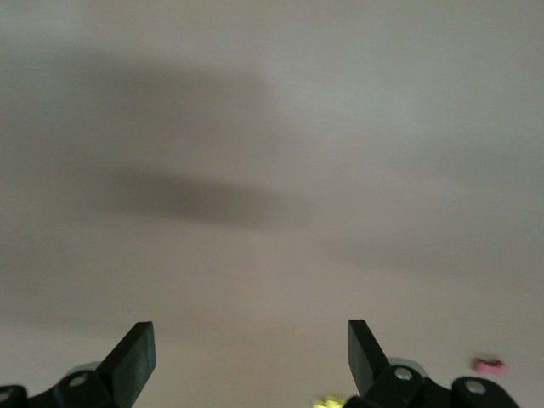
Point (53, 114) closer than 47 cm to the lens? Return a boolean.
True

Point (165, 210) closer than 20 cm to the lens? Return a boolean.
False

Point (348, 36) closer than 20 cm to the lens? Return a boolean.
False

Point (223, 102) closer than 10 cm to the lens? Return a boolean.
False

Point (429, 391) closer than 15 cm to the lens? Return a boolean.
True

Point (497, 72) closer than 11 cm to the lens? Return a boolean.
False

